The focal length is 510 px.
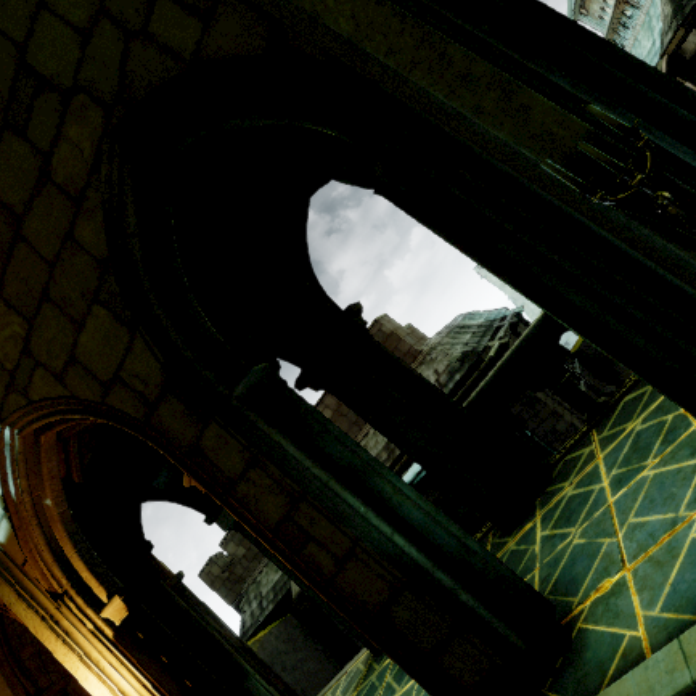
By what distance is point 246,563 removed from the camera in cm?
2146

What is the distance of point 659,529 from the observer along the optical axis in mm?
3602

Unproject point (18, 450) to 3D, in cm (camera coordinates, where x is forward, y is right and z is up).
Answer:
(492, -323, -102)

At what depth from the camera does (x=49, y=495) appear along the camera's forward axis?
516 centimetres

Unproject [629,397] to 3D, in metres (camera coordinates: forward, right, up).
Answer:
(5.96, 3.21, -0.59)

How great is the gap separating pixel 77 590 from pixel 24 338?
8.51 ft

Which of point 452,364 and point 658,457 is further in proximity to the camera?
point 452,364

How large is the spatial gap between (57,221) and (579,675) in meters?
4.96

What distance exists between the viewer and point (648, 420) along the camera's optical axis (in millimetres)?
5063

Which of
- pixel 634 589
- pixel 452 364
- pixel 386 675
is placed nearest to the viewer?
pixel 634 589

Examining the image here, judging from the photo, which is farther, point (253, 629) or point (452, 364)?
point (253, 629)

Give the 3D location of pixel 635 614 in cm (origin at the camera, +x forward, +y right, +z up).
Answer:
(318, 176, -165)

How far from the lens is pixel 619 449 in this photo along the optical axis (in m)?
5.17

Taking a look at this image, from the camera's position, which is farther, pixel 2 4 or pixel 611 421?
pixel 611 421

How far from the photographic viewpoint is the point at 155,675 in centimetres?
485

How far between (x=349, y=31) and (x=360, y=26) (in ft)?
0.22

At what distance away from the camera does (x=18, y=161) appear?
4.12m

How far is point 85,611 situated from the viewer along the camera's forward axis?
5056 millimetres

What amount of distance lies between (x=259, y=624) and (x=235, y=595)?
2.39 meters

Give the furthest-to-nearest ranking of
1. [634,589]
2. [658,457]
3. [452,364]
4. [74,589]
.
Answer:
[452,364] > [74,589] > [658,457] > [634,589]

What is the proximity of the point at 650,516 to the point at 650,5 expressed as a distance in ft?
66.2

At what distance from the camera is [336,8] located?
291 cm

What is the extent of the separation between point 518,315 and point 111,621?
2149 cm
